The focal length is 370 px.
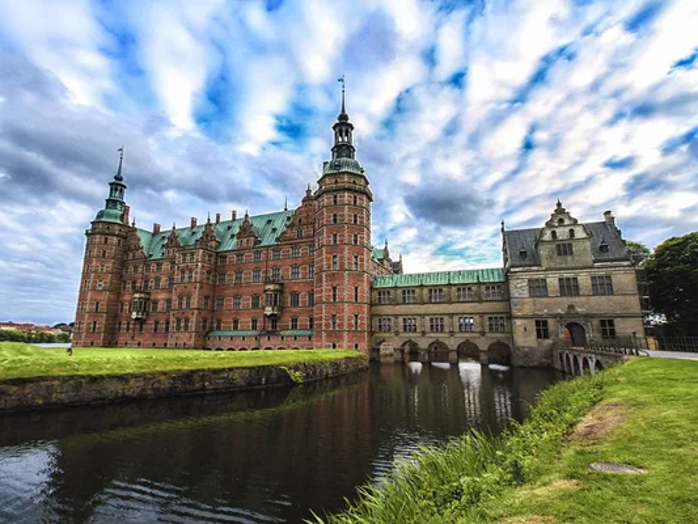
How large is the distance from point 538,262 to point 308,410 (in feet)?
111

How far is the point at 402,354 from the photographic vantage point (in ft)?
157

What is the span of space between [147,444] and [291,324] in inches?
1412

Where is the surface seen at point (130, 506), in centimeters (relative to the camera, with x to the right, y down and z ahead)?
(-539, 601, 892)

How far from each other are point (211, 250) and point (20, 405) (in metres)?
38.9

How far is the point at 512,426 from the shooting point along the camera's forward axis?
1541 centimetres

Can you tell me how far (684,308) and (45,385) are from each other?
55400 mm

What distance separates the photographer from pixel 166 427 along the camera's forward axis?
15870mm

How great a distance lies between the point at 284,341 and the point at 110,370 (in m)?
28.1

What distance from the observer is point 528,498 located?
5.79m

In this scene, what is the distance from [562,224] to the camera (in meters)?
42.5

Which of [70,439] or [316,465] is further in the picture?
[70,439]

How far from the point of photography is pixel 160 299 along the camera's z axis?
57219 mm

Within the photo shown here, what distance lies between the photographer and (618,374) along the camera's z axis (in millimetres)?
17317

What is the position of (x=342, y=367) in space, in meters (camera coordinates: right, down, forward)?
(-0.70, 10.02, 35.38)

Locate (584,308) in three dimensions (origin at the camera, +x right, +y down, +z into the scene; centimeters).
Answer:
(2459, 490, 4039)

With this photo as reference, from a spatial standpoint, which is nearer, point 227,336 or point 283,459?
point 283,459

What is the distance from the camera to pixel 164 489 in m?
9.91

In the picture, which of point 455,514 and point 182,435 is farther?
point 182,435

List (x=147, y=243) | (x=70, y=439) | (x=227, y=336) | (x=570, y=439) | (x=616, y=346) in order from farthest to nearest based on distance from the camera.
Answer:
(x=147, y=243), (x=227, y=336), (x=616, y=346), (x=70, y=439), (x=570, y=439)

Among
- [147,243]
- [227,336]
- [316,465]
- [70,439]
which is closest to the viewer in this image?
[316,465]

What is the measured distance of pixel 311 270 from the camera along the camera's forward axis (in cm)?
4987

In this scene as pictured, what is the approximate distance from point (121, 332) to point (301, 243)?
34294mm
